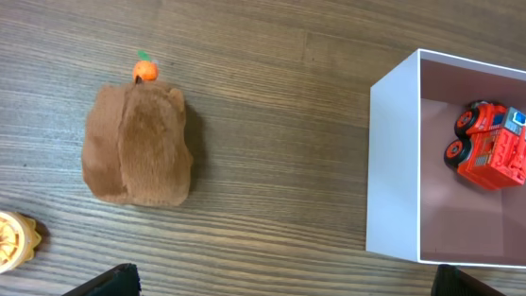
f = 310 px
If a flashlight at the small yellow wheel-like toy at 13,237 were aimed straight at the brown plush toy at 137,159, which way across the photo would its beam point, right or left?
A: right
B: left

A: right

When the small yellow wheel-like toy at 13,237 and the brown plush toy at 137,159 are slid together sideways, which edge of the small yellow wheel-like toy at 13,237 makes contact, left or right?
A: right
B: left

A: right

